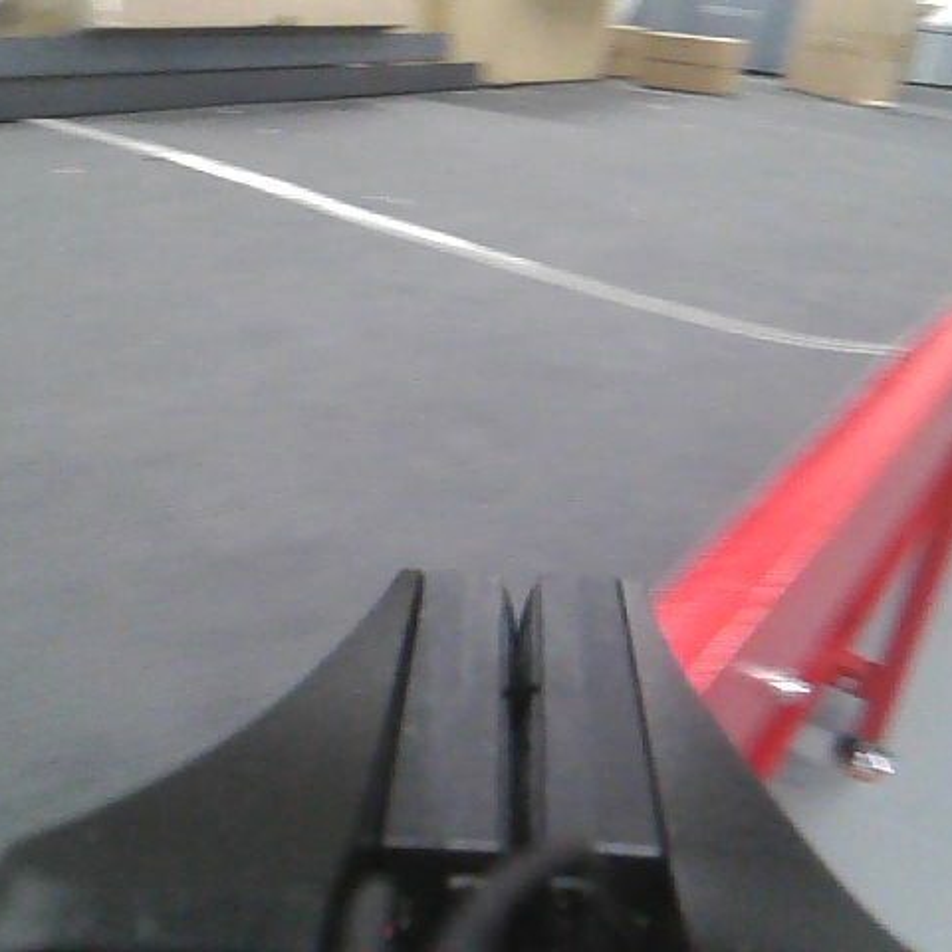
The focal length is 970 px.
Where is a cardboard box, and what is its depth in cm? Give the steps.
Position in the image: (685, 78)
Opposite edges: (639, 72), (738, 83)
Span in the image = √((738 - 639)² + (83 - 72)²) = 100 px
True span ≈ 18.7 cm
Distance = focal length × true span / span in the image = 970 × 18.7 / 100 = 181.4 cm
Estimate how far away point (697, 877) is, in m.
0.073
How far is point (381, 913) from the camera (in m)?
0.076
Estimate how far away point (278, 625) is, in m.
0.334
